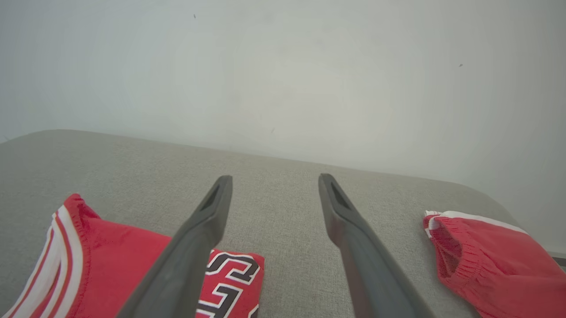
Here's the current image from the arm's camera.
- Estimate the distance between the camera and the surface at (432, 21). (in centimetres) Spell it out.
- Forty centimetres.
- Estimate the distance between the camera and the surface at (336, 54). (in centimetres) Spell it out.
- Forty-six centimetres.
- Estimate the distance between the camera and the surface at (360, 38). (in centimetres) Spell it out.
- Forty-three centimetres.
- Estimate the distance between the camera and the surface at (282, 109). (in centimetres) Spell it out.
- Fifty-four centimetres.
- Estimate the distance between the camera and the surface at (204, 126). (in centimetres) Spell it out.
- Fifty-nine centimetres.
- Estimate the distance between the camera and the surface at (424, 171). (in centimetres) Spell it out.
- Fifty-seven centimetres.
